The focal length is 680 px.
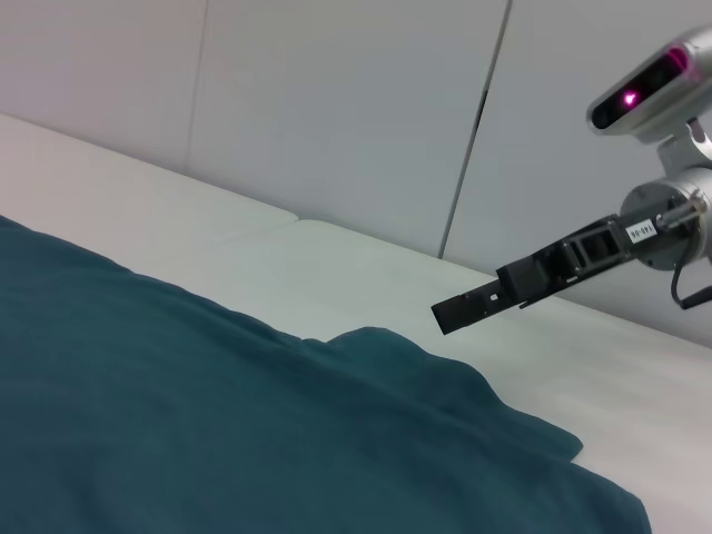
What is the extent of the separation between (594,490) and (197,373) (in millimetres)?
250

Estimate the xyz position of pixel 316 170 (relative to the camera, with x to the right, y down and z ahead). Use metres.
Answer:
(-0.042, -0.133, 0.887)

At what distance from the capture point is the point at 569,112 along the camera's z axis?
0.758 m

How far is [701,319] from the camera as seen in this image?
0.758 metres

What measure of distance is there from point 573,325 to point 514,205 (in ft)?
0.550

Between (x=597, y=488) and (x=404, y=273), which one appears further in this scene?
(x=404, y=273)

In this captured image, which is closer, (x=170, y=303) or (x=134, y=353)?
(x=134, y=353)

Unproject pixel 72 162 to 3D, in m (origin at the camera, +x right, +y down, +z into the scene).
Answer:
(-0.356, -0.141, 0.883)

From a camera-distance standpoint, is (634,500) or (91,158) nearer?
(634,500)

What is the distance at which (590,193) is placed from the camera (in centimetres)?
77.1

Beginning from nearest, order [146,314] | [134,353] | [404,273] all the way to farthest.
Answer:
[134,353] < [146,314] < [404,273]

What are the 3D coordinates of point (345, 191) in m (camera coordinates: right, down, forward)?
(-0.004, -0.104, 0.878)

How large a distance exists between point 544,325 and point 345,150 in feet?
1.113

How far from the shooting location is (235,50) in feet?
2.924

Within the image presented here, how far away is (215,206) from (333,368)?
435 millimetres

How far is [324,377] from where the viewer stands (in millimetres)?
456

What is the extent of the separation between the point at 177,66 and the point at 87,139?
195 millimetres

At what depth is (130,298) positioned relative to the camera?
0.523m

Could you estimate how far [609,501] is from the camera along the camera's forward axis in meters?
0.387

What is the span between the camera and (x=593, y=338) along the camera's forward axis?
0.683 m

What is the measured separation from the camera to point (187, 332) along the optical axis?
489 millimetres

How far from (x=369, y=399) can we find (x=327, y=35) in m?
0.548

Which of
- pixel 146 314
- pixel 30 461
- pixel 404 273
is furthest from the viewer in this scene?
pixel 404 273
